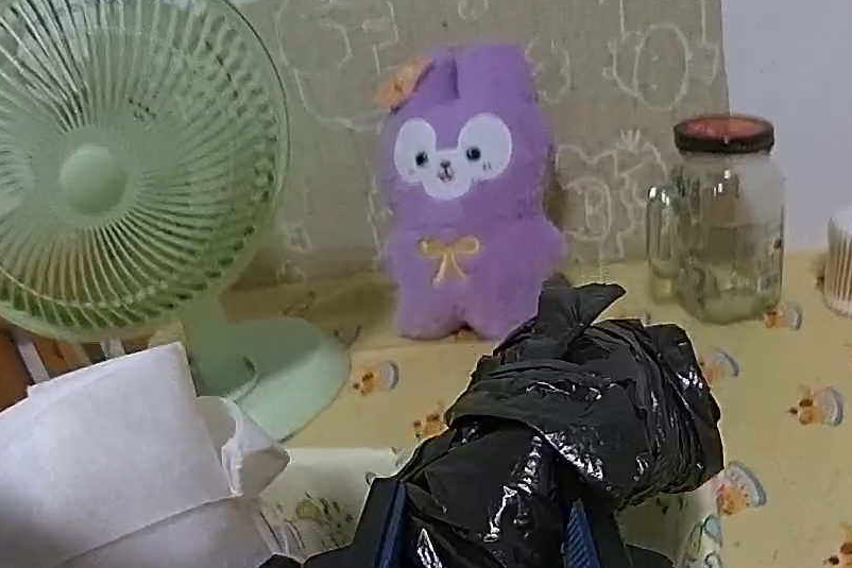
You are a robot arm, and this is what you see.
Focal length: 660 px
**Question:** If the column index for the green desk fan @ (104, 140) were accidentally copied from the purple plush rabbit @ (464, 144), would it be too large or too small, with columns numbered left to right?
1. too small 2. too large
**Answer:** 2. too large

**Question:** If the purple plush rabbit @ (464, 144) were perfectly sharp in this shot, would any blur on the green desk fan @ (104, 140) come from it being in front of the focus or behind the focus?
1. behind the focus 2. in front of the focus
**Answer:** 2. in front of the focus

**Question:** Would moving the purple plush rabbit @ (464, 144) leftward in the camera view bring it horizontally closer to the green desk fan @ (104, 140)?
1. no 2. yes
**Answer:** 2. yes

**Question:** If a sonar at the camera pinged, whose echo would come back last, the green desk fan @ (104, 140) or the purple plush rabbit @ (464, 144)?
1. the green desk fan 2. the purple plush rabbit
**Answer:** 2. the purple plush rabbit

